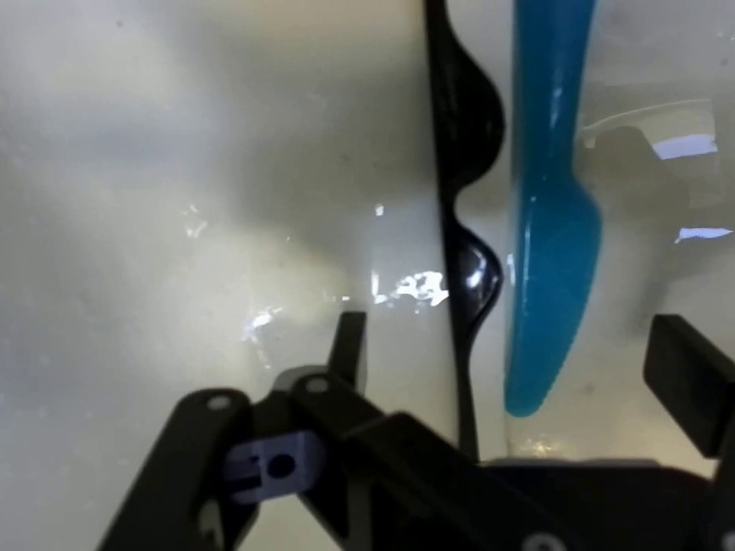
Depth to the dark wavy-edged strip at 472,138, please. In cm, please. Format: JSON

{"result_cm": 14.1}

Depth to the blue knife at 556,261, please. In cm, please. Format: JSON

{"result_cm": 12.9}

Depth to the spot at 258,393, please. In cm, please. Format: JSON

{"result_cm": 18.4}

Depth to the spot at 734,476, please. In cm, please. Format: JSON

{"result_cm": 7.9}

